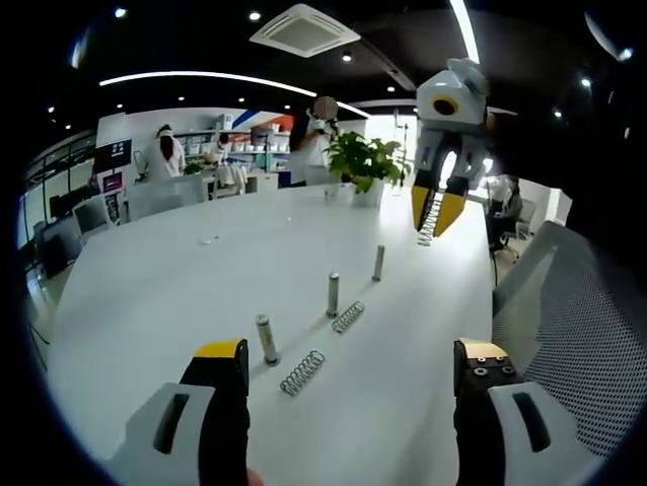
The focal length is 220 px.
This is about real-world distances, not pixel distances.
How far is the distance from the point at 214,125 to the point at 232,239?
4273 mm

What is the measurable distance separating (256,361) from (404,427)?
6.09 inches

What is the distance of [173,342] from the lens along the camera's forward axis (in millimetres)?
187

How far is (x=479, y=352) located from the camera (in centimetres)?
7.1

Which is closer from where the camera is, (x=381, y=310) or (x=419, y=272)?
(x=381, y=310)

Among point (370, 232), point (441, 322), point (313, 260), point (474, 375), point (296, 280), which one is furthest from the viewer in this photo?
point (370, 232)

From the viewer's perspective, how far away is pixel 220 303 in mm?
271

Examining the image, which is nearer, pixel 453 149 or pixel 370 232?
pixel 453 149

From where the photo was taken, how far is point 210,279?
1.082 feet

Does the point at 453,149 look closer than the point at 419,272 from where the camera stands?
Yes

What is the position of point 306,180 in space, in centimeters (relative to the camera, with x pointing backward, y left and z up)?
(-159.1, 13.2, 48.2)

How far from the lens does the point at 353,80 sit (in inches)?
133.57

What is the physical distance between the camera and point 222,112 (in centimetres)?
346.3

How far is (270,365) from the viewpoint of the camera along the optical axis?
0.606 ft

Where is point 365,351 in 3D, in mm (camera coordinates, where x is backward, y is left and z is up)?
(-208, -44, -118)

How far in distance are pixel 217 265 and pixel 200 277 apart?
0.052 metres

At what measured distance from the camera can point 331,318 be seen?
0.262 meters

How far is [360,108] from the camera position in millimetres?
4511

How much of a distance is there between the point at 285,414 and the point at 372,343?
0.127 m

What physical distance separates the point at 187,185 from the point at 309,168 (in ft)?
2.954

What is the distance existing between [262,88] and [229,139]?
1.424m

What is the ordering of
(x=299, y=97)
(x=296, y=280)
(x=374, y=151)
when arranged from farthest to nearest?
(x=299, y=97), (x=374, y=151), (x=296, y=280)

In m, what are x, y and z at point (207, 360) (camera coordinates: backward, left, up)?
(-0.079, 0.056, -0.054)
